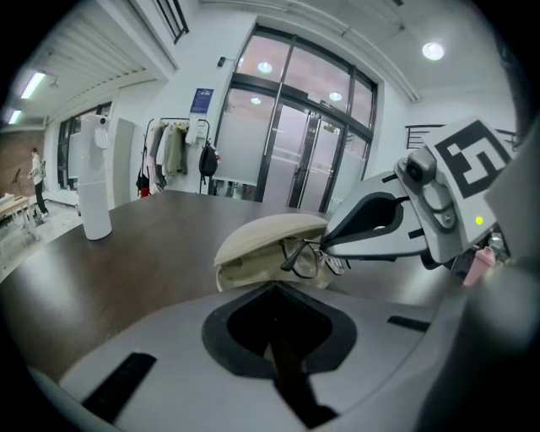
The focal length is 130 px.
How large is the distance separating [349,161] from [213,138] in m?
2.861

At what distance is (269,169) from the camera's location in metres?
2.312

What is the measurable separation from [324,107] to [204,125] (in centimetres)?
224.5

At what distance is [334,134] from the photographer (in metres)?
2.268

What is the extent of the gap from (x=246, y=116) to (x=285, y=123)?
71.9 centimetres

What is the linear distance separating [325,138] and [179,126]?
100.92 inches

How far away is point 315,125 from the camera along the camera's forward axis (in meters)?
2.137

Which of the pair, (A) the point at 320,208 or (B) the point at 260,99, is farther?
(A) the point at 320,208

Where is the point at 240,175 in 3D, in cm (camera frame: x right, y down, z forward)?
(-60.3, -79.5, 226.0)

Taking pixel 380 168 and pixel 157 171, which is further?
pixel 380 168

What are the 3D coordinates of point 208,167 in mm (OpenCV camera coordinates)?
(-862, -684, 1558)

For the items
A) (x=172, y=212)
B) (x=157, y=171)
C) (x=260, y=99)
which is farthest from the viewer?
(x=260, y=99)

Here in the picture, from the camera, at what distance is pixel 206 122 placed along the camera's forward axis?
59.73 inches

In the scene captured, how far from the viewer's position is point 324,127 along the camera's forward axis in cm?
218.3

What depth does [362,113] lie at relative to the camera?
2.211m

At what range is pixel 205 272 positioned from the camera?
0.491 ft

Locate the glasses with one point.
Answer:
[308,261]

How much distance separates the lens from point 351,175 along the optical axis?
2.700 meters
